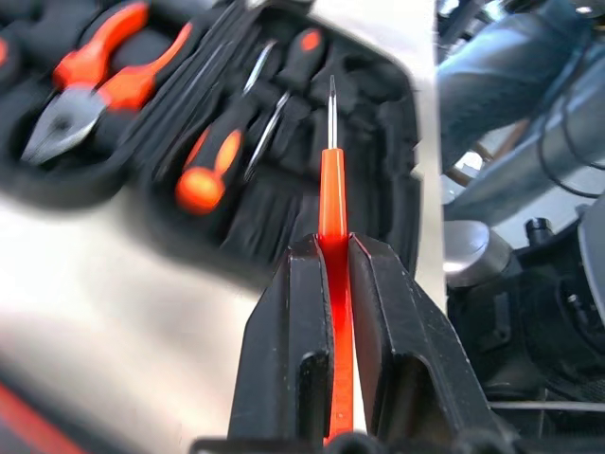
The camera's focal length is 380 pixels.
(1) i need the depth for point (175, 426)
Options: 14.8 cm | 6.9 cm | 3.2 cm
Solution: 14.8 cm
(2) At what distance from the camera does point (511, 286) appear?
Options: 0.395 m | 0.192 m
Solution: 0.395 m
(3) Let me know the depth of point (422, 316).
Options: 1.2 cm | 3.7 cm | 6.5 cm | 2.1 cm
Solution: 6.5 cm
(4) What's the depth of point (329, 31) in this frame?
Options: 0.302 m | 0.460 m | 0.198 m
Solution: 0.302 m
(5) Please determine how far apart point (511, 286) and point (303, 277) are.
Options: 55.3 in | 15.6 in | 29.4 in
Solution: 15.6 in
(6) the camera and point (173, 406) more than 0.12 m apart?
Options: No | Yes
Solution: Yes
